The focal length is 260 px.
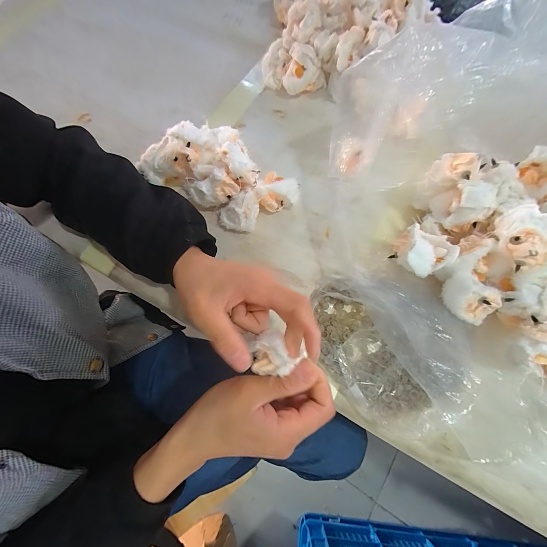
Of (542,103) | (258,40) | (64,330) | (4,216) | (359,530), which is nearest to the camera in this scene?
(4,216)

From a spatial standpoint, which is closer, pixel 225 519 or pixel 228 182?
pixel 228 182

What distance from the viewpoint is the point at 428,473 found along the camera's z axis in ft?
2.712

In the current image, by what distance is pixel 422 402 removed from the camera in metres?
0.266

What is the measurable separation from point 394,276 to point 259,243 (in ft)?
0.547

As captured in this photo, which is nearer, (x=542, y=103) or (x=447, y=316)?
(x=447, y=316)

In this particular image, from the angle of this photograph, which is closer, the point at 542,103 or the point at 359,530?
the point at 542,103

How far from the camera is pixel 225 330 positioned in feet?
0.700

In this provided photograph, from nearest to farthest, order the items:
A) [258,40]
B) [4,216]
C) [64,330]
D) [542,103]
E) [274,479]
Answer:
[4,216], [64,330], [542,103], [258,40], [274,479]

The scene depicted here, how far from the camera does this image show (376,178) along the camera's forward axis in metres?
0.360

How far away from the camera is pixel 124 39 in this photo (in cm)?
46.6

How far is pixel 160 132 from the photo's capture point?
392 mm

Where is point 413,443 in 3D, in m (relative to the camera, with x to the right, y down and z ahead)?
(0.142, 0.172, 0.261)

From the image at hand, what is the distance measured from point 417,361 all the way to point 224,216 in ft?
0.870

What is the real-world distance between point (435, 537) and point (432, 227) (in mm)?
982

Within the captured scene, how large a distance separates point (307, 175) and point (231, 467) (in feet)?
1.530

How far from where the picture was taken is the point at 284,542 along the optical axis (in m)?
0.763

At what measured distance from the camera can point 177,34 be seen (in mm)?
489

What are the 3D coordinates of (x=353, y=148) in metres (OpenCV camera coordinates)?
(0.110, -0.173, 0.354)

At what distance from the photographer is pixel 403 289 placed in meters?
0.286

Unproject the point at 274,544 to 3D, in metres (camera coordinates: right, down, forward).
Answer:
(0.003, 0.804, 0.761)

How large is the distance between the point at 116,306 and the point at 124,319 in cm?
2.4

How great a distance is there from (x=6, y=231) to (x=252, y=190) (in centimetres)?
24.1
